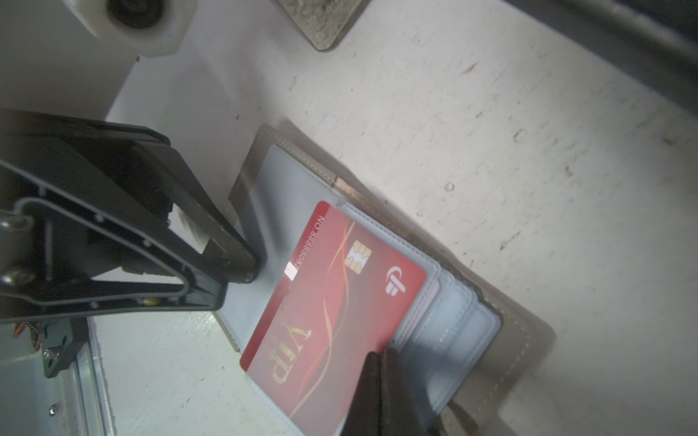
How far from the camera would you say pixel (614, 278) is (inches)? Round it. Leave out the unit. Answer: 3
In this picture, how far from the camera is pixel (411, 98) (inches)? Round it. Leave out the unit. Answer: 4
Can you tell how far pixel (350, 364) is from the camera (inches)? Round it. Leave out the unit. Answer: 4
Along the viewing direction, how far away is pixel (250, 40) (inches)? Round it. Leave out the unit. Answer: 6
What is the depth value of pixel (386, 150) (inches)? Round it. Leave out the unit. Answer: 4
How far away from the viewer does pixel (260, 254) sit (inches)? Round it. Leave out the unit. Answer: 5
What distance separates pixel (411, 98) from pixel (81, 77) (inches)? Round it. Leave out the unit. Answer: 6
